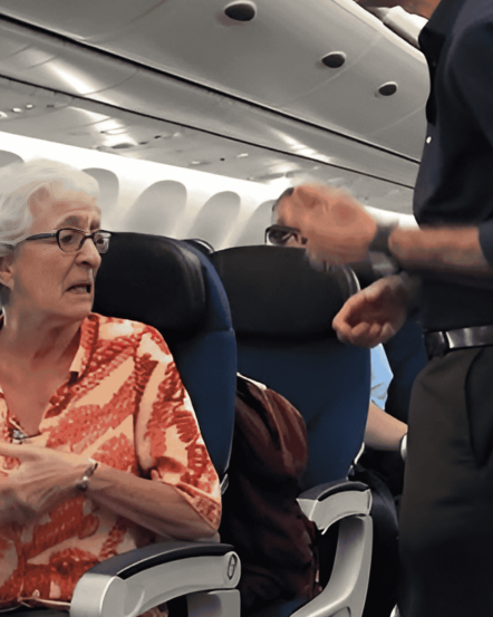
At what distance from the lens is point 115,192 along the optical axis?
7501 mm

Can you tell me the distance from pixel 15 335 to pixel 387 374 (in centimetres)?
195

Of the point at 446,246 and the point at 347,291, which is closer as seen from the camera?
the point at 446,246

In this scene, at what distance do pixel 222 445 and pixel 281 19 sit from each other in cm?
296

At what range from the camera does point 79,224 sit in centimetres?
204

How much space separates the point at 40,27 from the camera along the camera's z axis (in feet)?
12.7

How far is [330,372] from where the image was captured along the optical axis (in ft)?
8.89

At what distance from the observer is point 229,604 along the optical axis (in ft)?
5.82

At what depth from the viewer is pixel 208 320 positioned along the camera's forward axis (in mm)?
2119

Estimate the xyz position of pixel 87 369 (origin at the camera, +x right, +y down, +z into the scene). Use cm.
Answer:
(-30, 12, 191)

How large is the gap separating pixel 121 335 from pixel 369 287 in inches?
20.8

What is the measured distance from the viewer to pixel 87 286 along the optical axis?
78.1 inches

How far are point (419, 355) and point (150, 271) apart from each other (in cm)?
138

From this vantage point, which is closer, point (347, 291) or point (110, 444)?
point (110, 444)

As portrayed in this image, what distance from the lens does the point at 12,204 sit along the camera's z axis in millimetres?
2028

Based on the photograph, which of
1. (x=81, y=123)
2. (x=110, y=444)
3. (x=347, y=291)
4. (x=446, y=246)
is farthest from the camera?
(x=81, y=123)

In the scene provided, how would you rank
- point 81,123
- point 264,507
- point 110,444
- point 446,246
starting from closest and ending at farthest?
point 446,246 < point 110,444 < point 264,507 < point 81,123

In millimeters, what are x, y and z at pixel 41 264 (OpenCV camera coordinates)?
(-398, -84, 1985)

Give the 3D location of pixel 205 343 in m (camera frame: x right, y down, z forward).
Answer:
(-0.08, 0.07, 2.11)

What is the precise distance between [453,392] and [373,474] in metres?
1.60

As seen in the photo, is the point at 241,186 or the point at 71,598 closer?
the point at 71,598

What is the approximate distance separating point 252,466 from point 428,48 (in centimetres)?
100

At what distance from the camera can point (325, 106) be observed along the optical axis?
6.06 m
